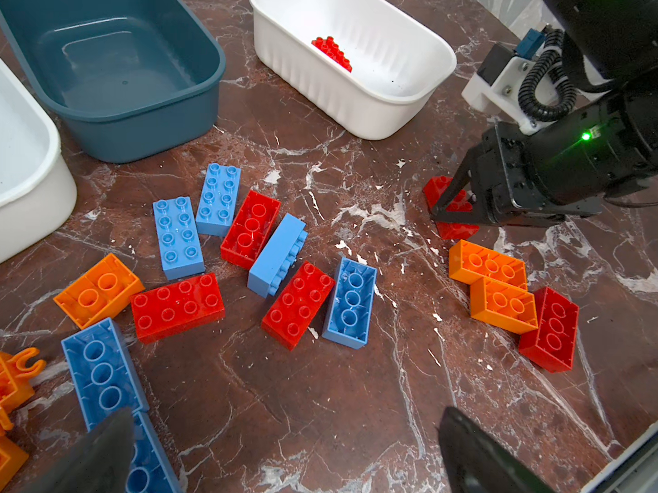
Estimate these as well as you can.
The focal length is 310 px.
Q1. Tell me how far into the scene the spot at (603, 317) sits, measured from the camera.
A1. 35.0 cm

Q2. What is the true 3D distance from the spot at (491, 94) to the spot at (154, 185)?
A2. 31.4 cm

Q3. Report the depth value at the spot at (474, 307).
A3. 30.0 cm

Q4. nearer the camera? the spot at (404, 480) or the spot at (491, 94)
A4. the spot at (404, 480)

